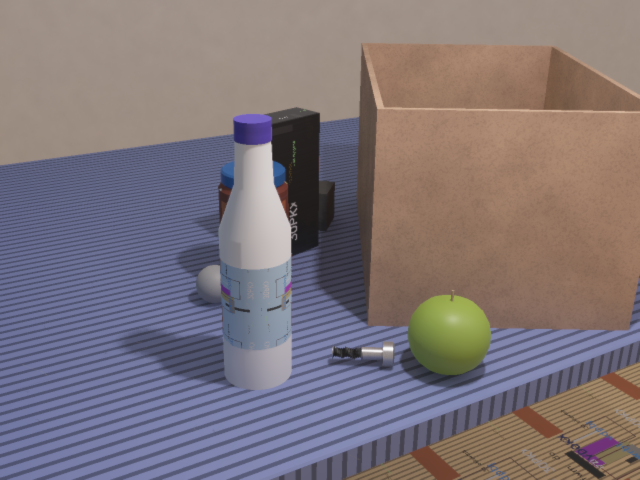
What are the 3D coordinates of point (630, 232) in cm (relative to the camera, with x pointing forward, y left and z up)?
(71.9, -29.3, 0.7)

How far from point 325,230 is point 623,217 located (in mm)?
391

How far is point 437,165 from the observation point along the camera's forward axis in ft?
2.283

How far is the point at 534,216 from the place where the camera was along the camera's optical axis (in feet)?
2.342

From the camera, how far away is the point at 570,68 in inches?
36.90

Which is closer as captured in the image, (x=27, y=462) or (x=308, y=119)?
(x=27, y=462)

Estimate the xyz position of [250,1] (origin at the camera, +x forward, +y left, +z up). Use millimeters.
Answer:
(2939, 268, 921)

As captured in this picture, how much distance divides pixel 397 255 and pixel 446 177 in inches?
3.52

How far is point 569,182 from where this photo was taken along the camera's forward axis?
0.700 meters

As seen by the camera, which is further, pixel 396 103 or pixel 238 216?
pixel 396 103

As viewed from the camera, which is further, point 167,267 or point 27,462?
point 167,267

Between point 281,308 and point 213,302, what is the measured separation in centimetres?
17.5

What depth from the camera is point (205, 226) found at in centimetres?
99.9

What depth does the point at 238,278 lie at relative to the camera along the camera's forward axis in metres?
0.618

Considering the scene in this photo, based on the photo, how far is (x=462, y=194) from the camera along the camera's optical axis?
706 mm

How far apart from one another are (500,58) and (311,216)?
0.349 meters

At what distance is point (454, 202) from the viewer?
710 millimetres
